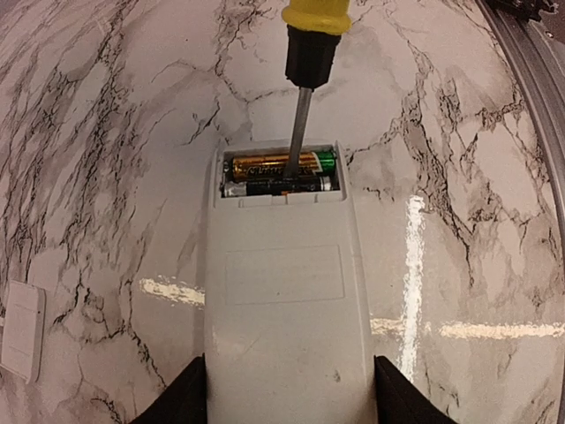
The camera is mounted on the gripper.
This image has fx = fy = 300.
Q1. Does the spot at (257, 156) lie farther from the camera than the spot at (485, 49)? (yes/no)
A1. no

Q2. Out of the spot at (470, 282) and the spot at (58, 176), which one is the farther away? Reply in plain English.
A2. Seen from the camera, of the spot at (470, 282) and the spot at (58, 176) the further one is the spot at (58, 176).

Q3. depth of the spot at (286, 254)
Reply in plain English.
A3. From the lens, the spot at (286, 254) is about 3.8 inches away.

